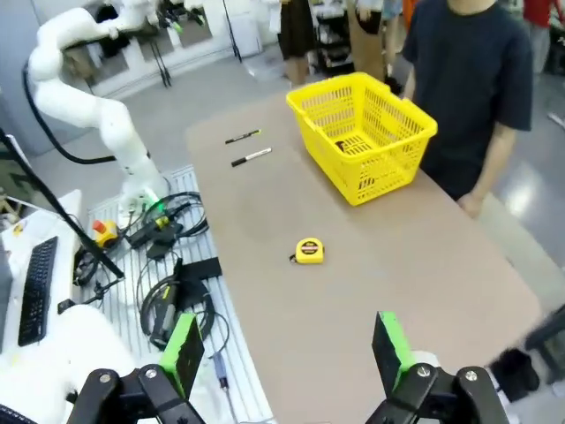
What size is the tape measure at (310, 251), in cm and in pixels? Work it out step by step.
True span ≈ 6.2 cm
Edge pixels: (295, 251), (323, 251)
Apparent span = 323 − 295 = 28 px
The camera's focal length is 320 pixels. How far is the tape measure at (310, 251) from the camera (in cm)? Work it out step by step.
Distance from the camera = focal length × true span / apparent span = 320 × 6.2 / 28 = 70.9 cm
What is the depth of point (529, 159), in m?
2.02
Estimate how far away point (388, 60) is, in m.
2.50
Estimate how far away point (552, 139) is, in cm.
213.5
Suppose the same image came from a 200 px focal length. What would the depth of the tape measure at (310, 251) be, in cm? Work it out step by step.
Distance from the camera = focal length × true span / apparent span = 200 × 6.2 / 28 = 44.3 cm
